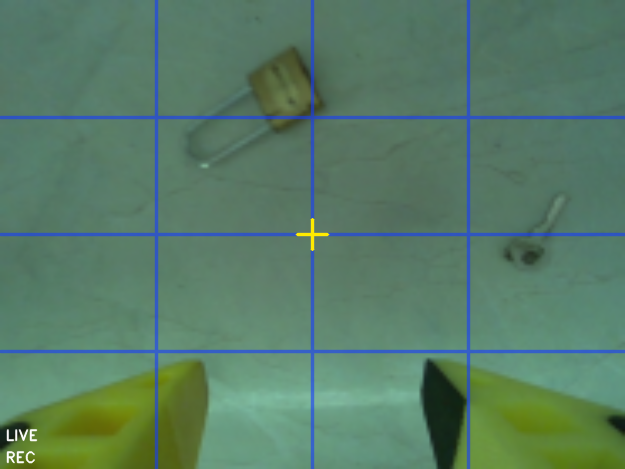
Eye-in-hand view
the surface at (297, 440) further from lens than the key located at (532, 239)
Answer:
Yes.
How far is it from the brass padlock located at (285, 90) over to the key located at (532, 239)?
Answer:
124 millimetres.
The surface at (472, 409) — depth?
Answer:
67 millimetres.
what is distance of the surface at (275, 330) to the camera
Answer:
195 millimetres.
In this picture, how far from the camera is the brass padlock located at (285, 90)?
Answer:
170 millimetres.
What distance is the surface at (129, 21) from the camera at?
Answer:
202 millimetres.
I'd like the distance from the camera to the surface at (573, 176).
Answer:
155 millimetres.
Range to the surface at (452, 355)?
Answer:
173 millimetres.
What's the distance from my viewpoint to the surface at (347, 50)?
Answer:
174 millimetres.
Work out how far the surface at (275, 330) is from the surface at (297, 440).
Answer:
58 millimetres.
